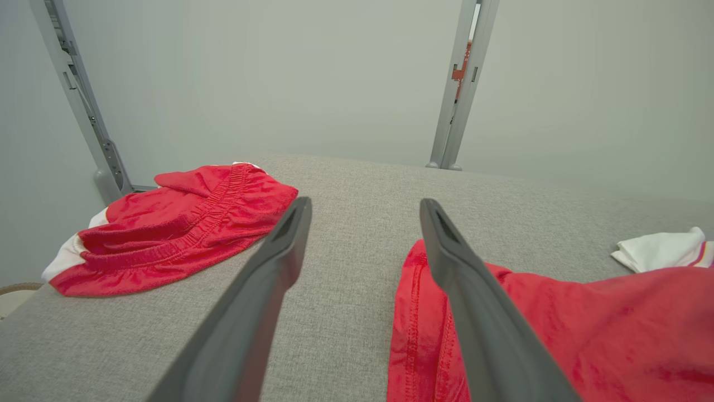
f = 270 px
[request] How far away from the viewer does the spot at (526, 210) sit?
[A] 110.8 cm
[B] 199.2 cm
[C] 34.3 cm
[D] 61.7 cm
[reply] C
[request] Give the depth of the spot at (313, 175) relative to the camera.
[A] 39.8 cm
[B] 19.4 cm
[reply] A
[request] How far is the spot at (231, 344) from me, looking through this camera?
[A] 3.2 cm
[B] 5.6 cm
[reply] B
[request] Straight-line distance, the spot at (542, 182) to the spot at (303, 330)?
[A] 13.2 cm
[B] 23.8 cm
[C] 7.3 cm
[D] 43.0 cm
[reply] D
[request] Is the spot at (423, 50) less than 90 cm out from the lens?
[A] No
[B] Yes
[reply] B
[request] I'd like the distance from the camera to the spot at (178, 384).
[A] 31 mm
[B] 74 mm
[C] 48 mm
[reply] C
